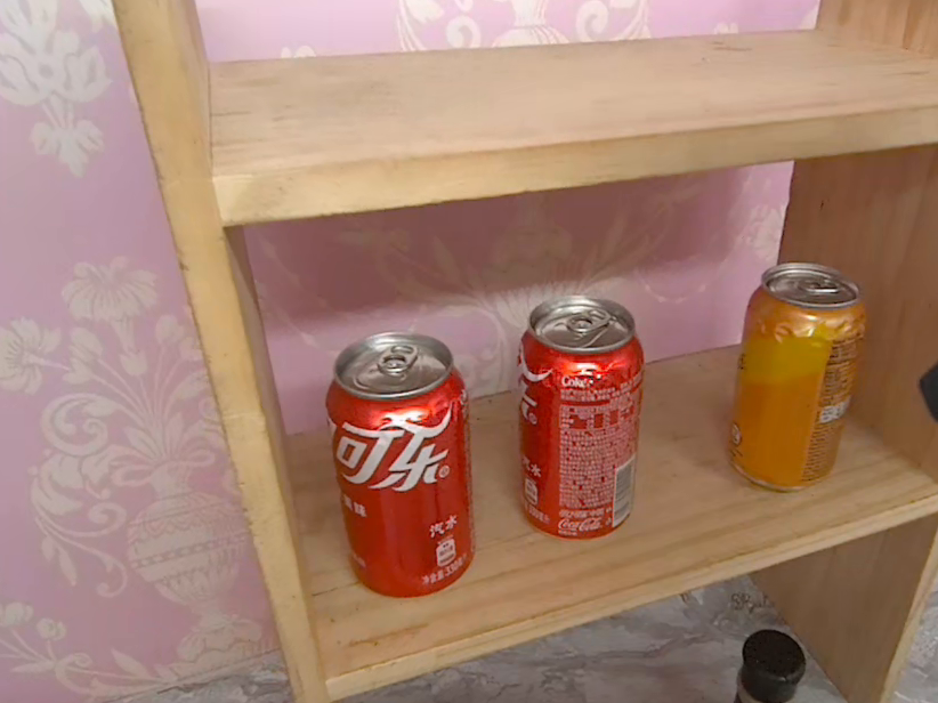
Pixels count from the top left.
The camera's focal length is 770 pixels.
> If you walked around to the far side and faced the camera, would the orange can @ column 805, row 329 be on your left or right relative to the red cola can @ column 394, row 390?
left
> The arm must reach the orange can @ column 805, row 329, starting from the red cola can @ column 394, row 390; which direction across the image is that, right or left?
right
